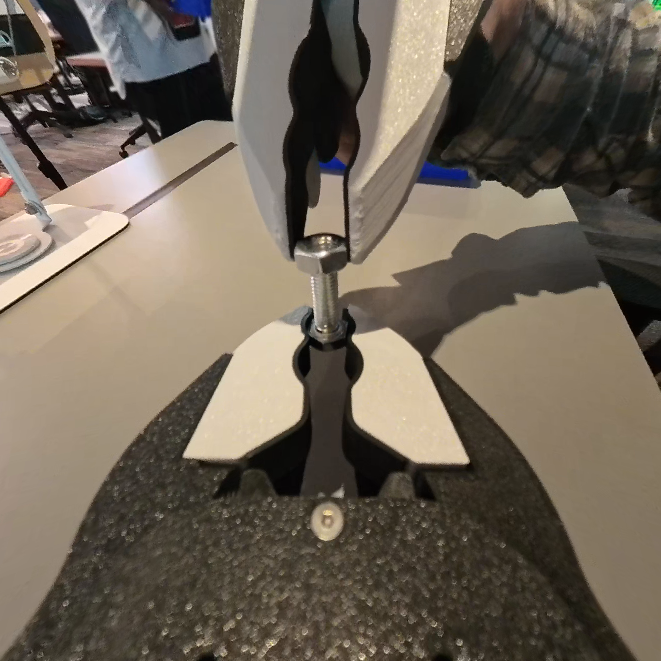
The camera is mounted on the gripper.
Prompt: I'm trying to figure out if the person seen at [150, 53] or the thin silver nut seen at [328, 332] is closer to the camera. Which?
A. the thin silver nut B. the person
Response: A

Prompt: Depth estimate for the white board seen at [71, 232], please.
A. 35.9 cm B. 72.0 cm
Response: A

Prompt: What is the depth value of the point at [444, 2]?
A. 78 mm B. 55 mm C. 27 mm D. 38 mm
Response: A

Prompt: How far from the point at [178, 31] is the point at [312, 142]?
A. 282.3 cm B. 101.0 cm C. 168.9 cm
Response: C

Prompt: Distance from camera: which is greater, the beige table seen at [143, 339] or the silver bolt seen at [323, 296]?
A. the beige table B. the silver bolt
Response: A

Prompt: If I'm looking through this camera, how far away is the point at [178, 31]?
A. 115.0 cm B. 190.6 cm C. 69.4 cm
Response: A

